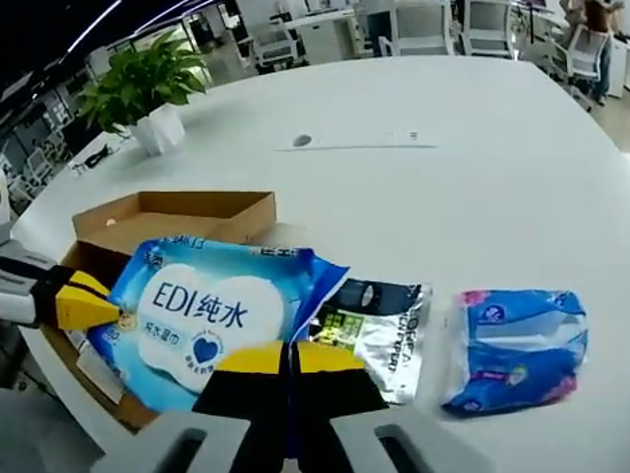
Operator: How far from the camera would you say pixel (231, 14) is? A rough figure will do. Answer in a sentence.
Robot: The camera is 4333 millimeters from pixel (231, 14).
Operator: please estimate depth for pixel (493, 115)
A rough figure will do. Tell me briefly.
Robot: Estimated at 445 millimeters.
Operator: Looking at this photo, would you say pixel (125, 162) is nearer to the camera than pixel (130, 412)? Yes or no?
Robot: No.
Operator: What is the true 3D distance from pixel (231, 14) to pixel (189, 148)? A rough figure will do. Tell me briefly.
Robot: 5865 millimeters or so.
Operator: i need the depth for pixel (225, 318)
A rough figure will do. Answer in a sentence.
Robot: It's 144 millimeters away.
